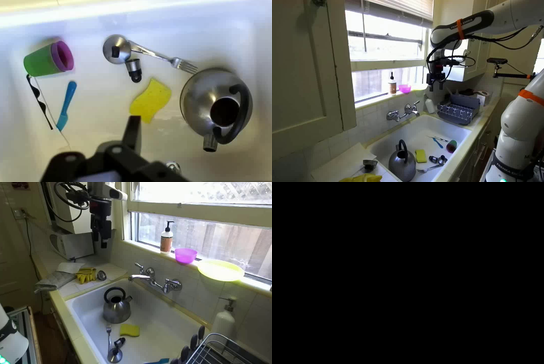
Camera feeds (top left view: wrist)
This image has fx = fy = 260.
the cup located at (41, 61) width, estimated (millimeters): 50
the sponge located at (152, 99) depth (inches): 21.2
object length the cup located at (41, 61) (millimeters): 91
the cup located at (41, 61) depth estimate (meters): 0.461
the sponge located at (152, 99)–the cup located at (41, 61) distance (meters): 0.223
